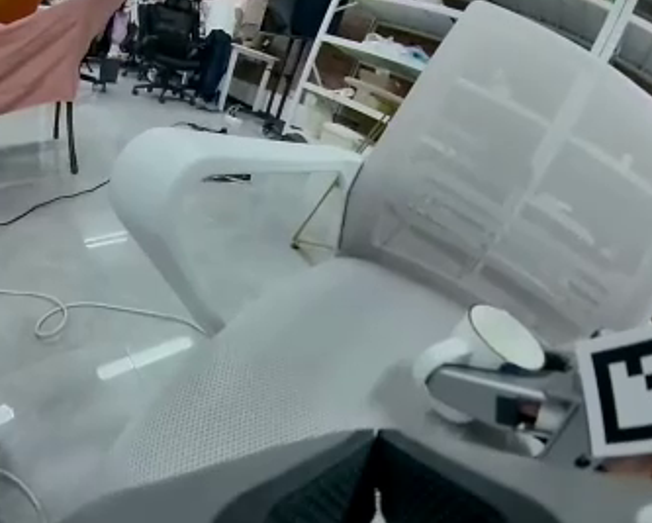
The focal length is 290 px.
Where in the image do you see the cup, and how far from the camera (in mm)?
(508,343), 204 mm

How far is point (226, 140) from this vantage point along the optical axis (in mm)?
209

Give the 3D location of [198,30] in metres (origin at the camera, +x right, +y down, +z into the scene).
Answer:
(-1.499, -2.585, 2.816)

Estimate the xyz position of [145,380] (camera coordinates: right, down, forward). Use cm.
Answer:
(-38.1, 24.1, 55.4)

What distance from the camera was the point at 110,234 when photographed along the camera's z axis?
0.893 metres

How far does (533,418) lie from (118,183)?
0.302 meters

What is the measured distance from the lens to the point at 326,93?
2.231 metres

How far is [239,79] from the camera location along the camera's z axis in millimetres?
3572

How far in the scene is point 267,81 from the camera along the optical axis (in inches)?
127.86

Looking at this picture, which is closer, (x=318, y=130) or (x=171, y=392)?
(x=171, y=392)

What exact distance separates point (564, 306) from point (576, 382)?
287mm

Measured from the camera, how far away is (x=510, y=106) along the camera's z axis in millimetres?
321

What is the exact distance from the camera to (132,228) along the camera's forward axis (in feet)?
0.573

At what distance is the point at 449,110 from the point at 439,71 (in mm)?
55

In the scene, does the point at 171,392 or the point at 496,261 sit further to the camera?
the point at 496,261

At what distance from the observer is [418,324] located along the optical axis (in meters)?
0.339

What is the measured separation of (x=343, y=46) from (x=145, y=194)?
2.529 m

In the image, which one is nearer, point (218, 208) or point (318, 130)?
point (218, 208)
